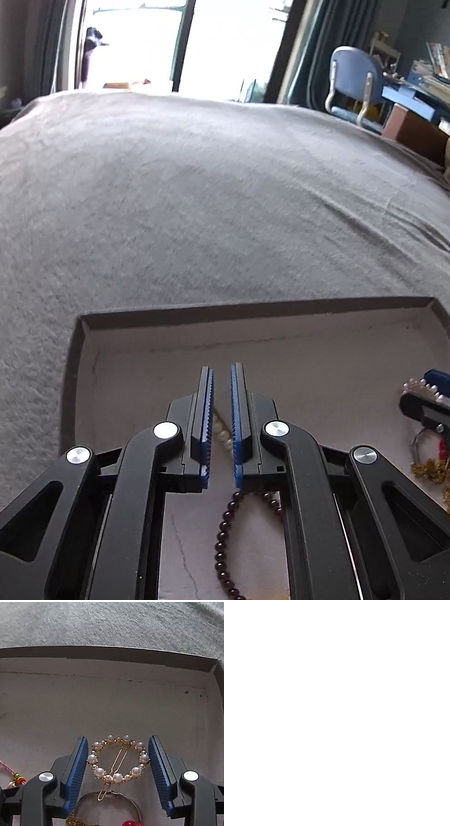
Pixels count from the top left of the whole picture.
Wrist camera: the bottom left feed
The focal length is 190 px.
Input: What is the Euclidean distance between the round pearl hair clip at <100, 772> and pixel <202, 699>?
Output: 9.9 centimeters
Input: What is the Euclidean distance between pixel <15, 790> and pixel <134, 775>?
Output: 6.8 centimeters
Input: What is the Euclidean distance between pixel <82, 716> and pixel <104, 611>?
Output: 17.4 centimeters
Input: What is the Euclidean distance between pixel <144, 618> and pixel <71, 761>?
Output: 20.6 centimeters
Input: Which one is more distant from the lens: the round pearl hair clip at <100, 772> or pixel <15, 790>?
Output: The round pearl hair clip at <100, 772>
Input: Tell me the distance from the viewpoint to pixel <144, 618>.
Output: 22.1 centimeters
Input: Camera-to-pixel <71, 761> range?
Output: 9.5 centimeters
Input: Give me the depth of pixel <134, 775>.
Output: 11.0 centimeters
